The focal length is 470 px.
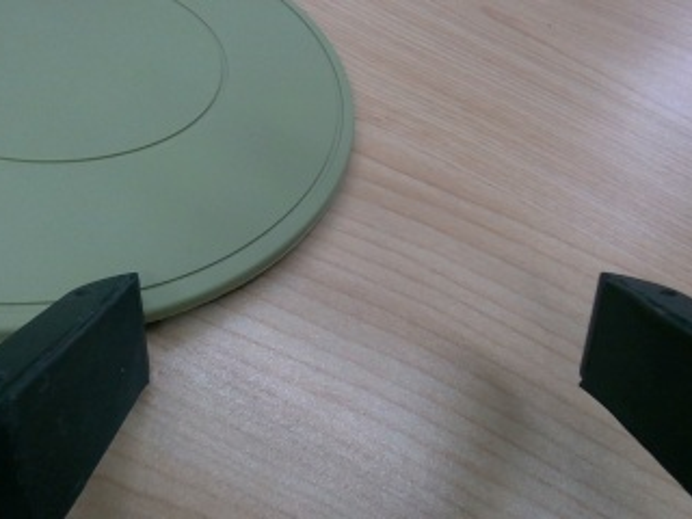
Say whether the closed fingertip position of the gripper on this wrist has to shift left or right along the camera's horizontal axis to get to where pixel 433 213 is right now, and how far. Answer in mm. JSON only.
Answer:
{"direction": "right", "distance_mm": 22}

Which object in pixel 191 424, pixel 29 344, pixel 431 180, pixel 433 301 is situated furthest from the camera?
pixel 431 180

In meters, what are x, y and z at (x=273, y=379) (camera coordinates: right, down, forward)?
(-0.016, 0.027, 0.104)

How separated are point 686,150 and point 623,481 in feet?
0.411

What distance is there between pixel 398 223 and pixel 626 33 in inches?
6.20

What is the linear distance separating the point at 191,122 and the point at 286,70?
0.117 ft

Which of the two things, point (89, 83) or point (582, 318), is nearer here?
point (89, 83)

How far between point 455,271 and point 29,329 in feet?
0.321

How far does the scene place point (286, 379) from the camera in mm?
104

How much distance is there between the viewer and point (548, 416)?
0.113m

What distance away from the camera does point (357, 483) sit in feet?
0.318

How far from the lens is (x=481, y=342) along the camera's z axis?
0.119 m

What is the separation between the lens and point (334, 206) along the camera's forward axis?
0.130 metres

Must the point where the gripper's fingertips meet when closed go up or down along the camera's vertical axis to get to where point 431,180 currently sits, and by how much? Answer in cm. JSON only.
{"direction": "up", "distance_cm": 3.0}

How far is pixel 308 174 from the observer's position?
108 millimetres

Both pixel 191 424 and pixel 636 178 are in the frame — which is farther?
pixel 636 178

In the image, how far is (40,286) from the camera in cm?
8.2

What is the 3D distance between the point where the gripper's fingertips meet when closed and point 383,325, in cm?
1.2

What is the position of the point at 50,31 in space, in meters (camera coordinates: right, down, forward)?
(-0.074, -0.057, 0.113)

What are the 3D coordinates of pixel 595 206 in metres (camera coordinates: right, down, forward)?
(0.078, -0.017, 0.151)

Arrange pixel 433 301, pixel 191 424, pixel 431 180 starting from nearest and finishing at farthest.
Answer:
pixel 191 424 → pixel 433 301 → pixel 431 180

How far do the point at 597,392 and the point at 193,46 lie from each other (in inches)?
4.88

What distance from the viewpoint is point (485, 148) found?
6.06 inches

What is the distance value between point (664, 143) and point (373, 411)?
0.489 feet

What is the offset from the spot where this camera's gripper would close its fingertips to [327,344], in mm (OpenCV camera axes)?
(-8, 14, -2)

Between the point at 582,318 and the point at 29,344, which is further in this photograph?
the point at 582,318

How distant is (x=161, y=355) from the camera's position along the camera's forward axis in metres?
0.101
